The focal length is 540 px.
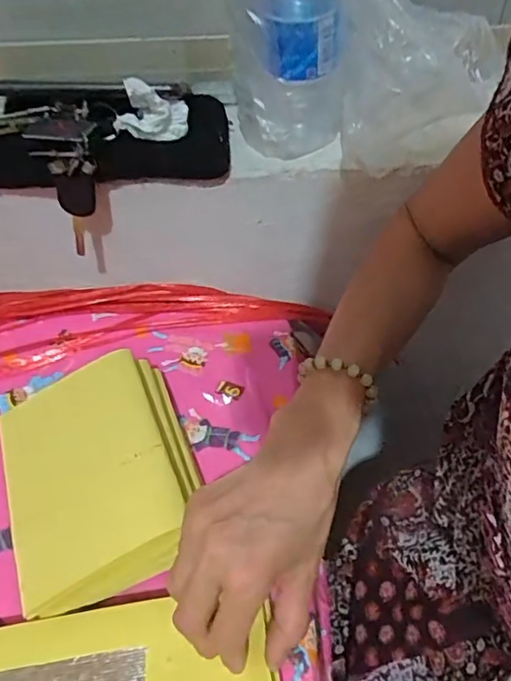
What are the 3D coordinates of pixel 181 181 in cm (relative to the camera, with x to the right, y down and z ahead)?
(-6.1, -13.3, 45.9)

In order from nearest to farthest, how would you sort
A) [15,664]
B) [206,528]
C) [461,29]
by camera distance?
[206,528], [15,664], [461,29]

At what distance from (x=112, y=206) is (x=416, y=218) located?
262 millimetres

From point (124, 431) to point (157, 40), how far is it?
1.109 ft

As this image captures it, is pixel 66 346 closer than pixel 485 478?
No

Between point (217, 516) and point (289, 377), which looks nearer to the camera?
point (217, 516)

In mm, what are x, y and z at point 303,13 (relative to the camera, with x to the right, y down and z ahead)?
(34, -228, 379)

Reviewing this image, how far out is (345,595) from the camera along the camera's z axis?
1.542 feet

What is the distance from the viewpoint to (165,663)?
321 millimetres

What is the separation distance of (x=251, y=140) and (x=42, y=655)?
1.351ft

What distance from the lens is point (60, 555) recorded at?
347 millimetres

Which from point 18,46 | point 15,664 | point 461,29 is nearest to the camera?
point 15,664

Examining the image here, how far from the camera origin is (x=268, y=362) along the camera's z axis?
49.4 centimetres

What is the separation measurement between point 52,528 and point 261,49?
1.214 ft

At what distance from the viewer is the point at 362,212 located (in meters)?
0.48

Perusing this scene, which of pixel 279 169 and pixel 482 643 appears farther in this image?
pixel 279 169

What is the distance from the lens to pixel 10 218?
497 millimetres

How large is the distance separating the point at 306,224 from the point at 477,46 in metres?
0.20

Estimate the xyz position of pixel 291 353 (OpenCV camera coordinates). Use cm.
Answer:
(3.4, 1.2, 49.6)

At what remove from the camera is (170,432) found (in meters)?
0.39

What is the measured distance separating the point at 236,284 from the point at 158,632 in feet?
1.05

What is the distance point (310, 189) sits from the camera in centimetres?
46.5

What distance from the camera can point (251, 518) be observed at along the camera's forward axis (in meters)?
0.28
